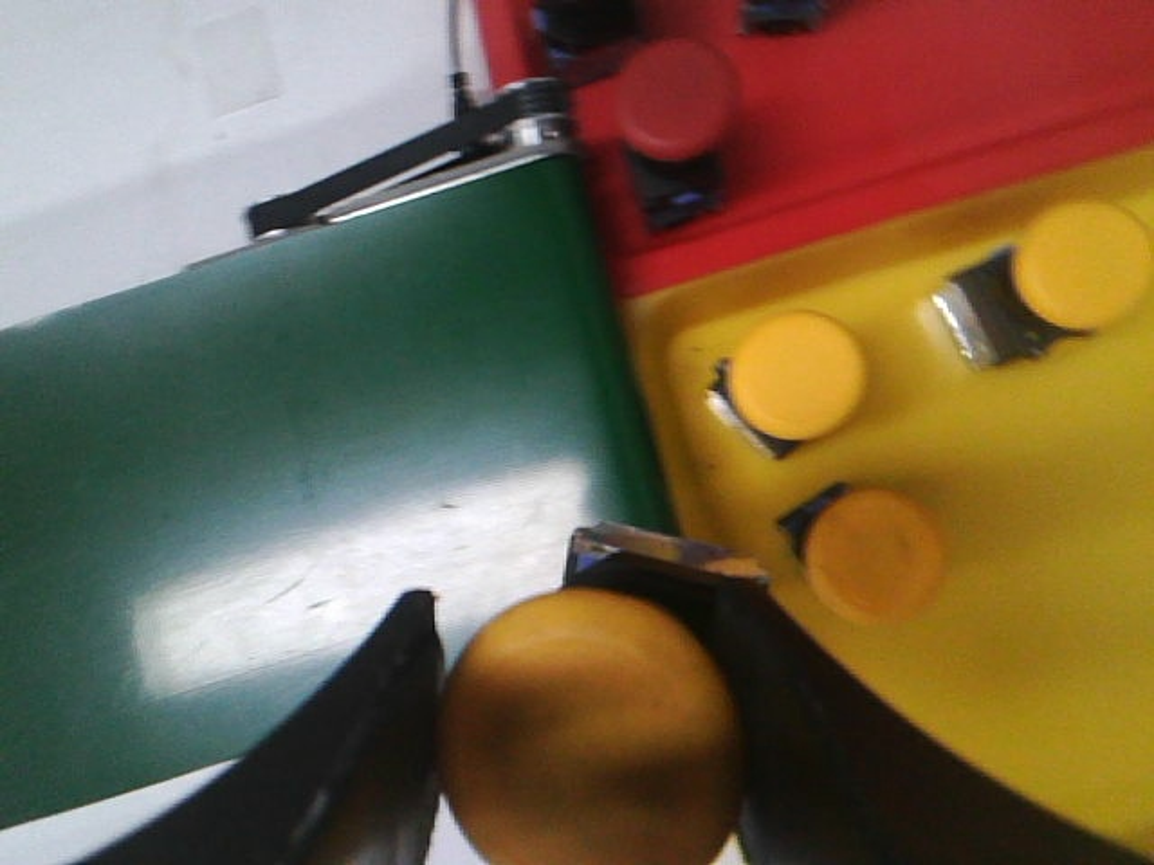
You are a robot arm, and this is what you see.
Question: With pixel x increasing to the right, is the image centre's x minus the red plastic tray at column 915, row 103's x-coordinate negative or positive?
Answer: Negative

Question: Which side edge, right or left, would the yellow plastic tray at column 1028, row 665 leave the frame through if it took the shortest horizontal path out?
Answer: Right

